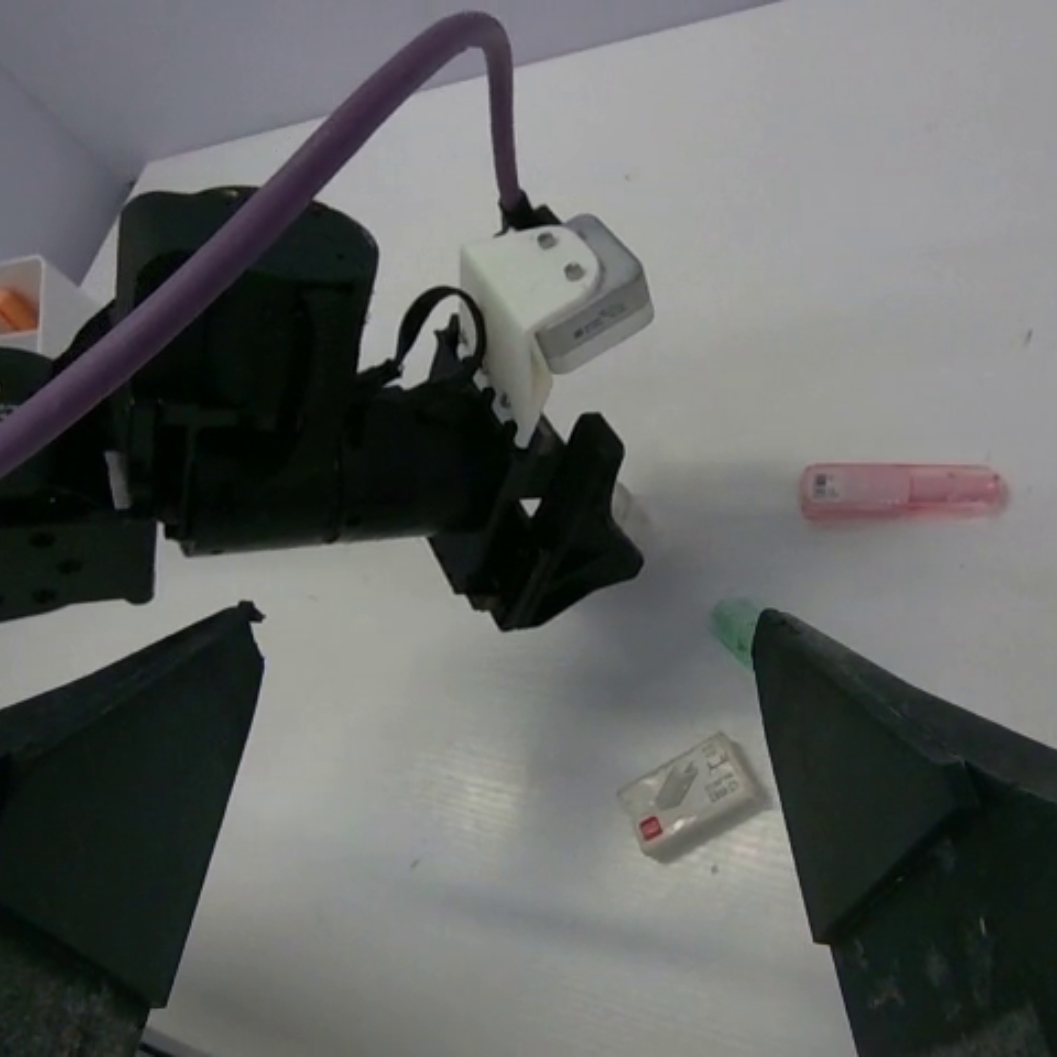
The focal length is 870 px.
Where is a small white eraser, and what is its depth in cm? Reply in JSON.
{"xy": [690, 798], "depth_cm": 36.0}
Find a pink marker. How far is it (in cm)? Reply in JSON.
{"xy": [837, 489], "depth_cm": 39.3}
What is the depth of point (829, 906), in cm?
11.2
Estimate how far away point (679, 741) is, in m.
0.39
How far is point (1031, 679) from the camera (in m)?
0.34
